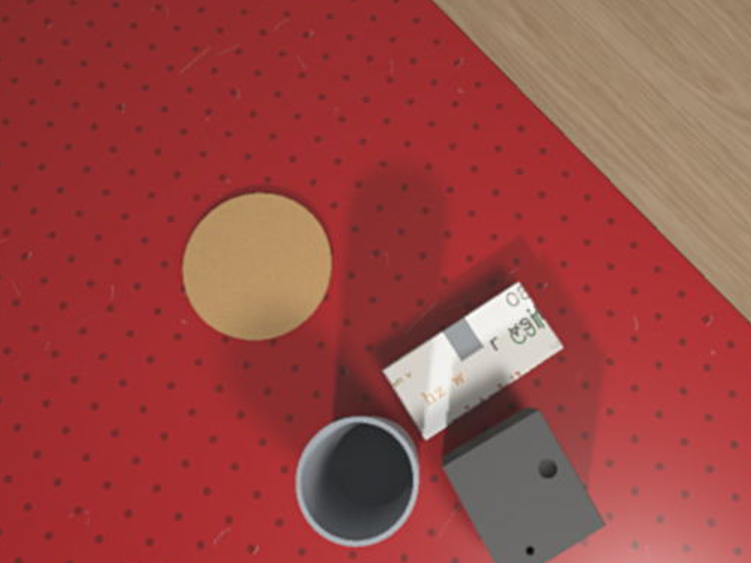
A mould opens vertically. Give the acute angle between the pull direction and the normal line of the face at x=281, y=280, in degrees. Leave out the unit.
0
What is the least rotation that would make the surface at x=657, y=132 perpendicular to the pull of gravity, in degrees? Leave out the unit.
0
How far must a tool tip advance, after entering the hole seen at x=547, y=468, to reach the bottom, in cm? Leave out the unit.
0.5
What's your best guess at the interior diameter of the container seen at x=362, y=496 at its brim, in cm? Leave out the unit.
5.0
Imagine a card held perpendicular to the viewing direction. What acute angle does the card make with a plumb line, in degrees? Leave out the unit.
80
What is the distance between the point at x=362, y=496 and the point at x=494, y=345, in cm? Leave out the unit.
10.8
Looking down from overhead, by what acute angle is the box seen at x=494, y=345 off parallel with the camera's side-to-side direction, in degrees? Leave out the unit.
32
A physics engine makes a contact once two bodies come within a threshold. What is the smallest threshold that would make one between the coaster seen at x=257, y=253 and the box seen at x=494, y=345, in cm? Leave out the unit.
5.4
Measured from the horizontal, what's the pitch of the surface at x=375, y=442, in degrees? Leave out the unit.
0
